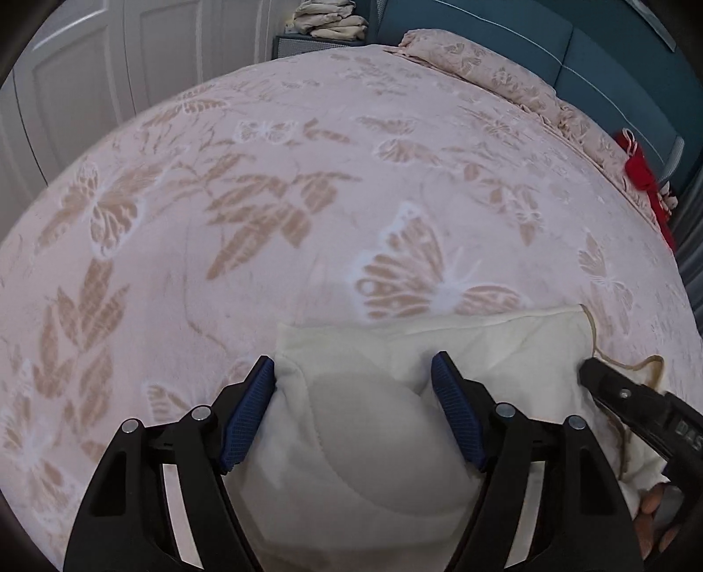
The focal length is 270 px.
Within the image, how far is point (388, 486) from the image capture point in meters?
0.091

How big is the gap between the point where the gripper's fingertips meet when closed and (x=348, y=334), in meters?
0.011

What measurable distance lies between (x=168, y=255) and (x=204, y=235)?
0.027 meters

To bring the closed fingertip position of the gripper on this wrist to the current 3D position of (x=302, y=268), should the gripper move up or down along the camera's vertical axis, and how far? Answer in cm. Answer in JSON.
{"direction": "up", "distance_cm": 4.5}

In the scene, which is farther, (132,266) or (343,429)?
(132,266)

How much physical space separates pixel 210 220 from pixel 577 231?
0.413 metres

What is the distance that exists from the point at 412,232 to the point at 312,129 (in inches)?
6.20

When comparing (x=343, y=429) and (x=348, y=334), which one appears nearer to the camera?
(x=343, y=429)

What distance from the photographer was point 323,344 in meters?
0.126

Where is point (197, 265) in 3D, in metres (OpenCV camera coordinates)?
(-0.089, -0.012, 0.139)

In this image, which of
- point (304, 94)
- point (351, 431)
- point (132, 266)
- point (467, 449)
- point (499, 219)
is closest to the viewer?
point (467, 449)

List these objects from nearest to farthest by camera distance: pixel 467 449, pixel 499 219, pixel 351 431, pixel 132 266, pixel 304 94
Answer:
pixel 467 449, pixel 351 431, pixel 132 266, pixel 499 219, pixel 304 94

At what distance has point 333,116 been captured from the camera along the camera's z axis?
270mm

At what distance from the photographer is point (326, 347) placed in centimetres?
12.5

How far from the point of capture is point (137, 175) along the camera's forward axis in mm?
166

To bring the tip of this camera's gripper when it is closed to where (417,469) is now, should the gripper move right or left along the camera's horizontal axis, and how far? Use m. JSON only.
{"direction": "right", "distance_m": 0.029}

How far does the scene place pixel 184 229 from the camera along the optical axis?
14.9cm

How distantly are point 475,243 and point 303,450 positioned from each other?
0.185m

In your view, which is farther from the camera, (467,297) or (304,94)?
(304,94)

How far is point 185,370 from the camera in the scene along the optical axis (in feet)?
0.357

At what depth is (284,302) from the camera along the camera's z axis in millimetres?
140

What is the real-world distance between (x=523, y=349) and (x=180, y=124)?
0.380m

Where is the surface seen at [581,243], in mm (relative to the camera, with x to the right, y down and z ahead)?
(296, -56, 252)

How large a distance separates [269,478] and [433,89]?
0.674 meters

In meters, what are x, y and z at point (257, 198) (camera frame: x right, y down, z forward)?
(-0.066, -0.061, 0.176)

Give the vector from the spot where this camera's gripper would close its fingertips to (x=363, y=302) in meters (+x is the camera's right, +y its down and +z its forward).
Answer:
(0.007, -0.026, 0.019)

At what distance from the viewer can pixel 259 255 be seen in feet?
0.497
